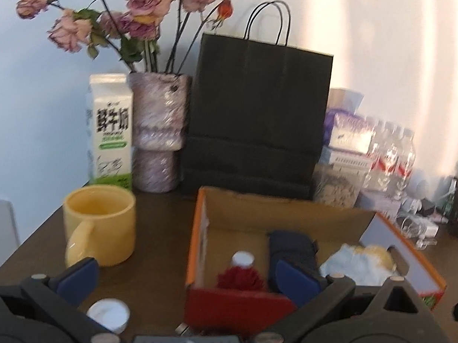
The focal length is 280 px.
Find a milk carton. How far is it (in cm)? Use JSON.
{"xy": [110, 94], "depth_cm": 45.7}
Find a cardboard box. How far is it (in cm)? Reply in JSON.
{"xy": [232, 222], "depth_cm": 45.5}
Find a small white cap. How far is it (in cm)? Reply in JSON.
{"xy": [112, 313], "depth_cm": 25.6}
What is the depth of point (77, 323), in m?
0.064
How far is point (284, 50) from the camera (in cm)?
44.6
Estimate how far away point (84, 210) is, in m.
0.380
